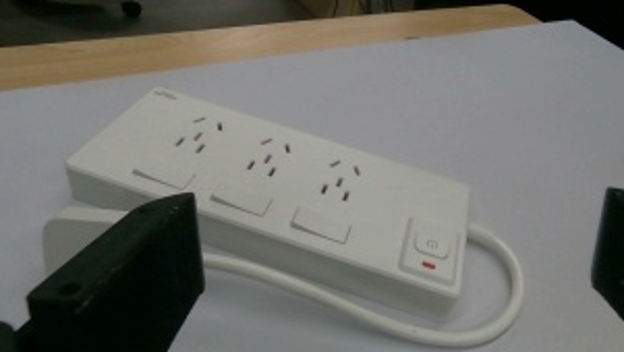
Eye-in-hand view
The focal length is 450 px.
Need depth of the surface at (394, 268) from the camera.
The surface at (394, 268) has a depth from the camera of 21.8 centimeters.
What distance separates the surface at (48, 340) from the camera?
In this image, the depth of the surface at (48, 340) is roughly 6.4 centimeters.
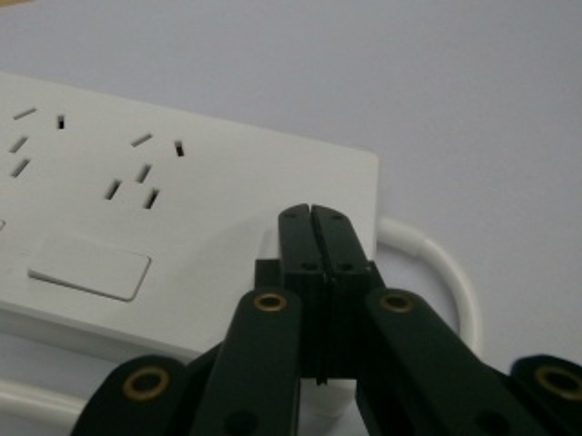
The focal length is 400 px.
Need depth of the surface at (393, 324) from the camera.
The surface at (393, 324) has a depth from the camera of 6.7 centimeters.
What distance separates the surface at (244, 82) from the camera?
In this image, the depth of the surface at (244, 82) is roughly 20.1 centimeters.
